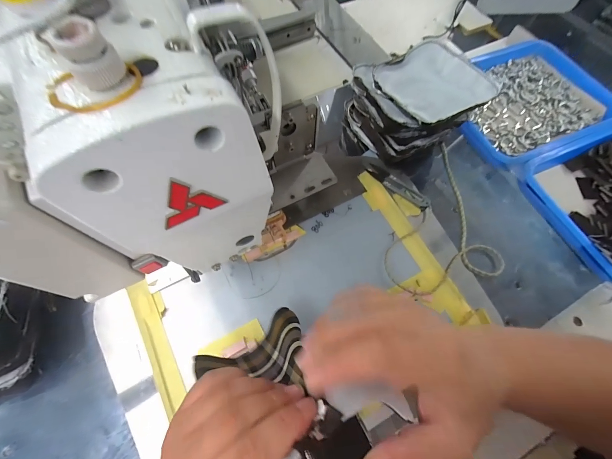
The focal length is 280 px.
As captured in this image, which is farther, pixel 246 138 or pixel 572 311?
pixel 572 311

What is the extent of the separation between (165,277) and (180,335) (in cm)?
7.4

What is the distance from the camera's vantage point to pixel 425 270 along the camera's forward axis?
36.1cm

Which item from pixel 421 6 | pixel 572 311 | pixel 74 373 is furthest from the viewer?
pixel 421 6

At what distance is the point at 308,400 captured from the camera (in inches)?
7.03

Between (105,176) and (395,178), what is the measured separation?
0.361m

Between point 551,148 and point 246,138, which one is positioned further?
point 551,148

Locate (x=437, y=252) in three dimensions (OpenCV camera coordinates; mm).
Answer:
(174, 31, 372)

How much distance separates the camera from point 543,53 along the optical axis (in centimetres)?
53.9

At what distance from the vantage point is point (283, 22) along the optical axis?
1.512ft

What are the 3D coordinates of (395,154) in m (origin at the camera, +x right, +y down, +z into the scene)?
(0.125, -0.105, 0.394)

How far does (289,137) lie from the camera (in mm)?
338

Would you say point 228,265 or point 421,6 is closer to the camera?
point 228,265

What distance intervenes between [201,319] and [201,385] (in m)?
0.150

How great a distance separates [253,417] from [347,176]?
325 millimetres

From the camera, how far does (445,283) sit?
0.353m

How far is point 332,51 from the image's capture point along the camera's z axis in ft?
1.796

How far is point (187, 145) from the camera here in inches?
5.12

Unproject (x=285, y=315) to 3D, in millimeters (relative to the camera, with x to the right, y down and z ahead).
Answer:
(-21, 89, 288)

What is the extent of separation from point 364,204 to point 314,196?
0.233ft

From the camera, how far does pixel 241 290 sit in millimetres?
345

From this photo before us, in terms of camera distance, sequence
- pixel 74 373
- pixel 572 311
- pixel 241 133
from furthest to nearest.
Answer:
1. pixel 572 311
2. pixel 74 373
3. pixel 241 133

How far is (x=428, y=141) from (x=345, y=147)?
15.5 centimetres
